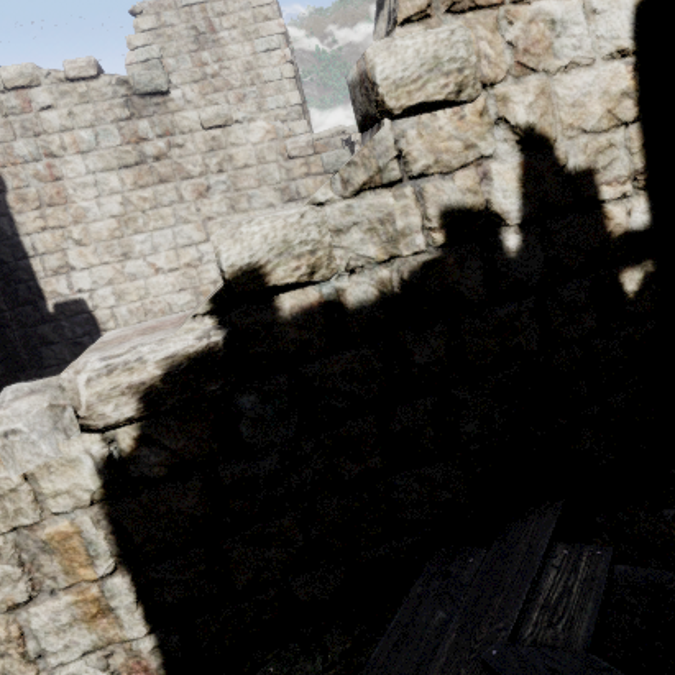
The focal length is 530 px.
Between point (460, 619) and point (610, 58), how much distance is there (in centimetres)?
374

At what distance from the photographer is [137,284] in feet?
39.5

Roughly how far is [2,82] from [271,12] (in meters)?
7.92

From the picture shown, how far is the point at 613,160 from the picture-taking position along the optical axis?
3487mm

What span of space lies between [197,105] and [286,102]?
16.8 ft

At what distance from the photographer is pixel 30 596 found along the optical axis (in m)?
3.47

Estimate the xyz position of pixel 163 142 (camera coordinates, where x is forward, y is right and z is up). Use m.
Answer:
(11.49, -3.74, 4.31)

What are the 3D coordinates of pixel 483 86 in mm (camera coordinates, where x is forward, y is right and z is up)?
(3237, 958, 1646)

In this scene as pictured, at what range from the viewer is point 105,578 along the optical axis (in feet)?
11.6

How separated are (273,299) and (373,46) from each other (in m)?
1.67

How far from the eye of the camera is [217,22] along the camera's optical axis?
15.3 metres

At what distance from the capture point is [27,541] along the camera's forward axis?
11.1 ft

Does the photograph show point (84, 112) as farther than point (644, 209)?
Yes

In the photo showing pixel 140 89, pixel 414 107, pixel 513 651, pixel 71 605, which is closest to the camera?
pixel 513 651

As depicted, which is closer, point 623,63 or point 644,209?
point 623,63

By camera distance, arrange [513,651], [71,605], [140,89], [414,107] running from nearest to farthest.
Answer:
[513,651] < [414,107] < [71,605] < [140,89]

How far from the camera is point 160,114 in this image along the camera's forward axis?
11368mm

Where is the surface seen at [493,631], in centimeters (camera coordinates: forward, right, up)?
(296, 87, -160)

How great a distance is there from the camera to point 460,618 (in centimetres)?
315

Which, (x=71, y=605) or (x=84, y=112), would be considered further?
(x=84, y=112)

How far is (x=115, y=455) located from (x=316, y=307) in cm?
150

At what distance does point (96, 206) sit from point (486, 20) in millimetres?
10458

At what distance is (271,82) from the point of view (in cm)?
1575
